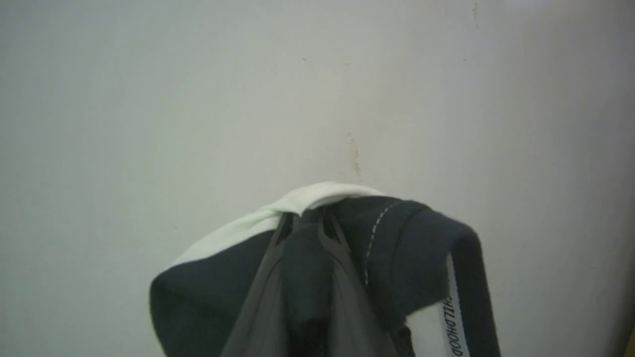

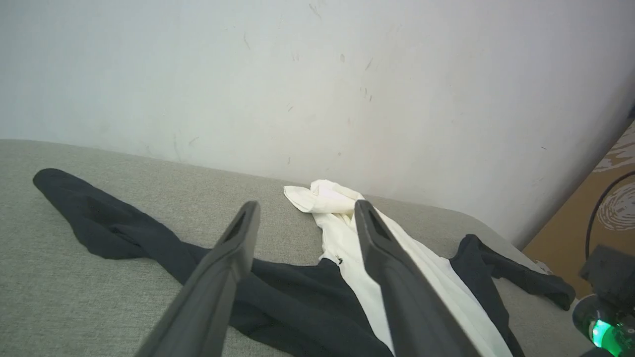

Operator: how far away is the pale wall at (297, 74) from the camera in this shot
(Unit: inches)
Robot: Approximately 21.2 in.
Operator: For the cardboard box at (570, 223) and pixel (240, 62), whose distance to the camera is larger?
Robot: The cardboard box at (570, 223).
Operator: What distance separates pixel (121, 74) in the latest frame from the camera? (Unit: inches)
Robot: Approximately 18.6 in.
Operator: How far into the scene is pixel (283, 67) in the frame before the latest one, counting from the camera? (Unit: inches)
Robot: Approximately 14.7 in.
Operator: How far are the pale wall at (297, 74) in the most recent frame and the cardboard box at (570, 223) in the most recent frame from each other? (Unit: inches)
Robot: Approximately 38.8 in.
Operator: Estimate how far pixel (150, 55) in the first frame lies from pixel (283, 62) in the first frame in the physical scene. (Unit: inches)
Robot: Approximately 7.3 in.
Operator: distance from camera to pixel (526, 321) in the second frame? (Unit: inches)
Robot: Approximately 12.9 in.
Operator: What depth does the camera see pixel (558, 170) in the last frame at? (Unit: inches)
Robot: Approximately 32.7 in.
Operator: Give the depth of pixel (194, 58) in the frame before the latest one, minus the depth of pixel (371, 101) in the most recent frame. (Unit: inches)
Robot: -10.0 in.
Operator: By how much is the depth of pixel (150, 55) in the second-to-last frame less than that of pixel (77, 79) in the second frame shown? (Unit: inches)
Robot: 4.9 in.
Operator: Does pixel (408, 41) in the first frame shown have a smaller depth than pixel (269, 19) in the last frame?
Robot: Yes.
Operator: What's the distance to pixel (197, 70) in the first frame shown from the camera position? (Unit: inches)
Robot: Approximately 13.7 in.
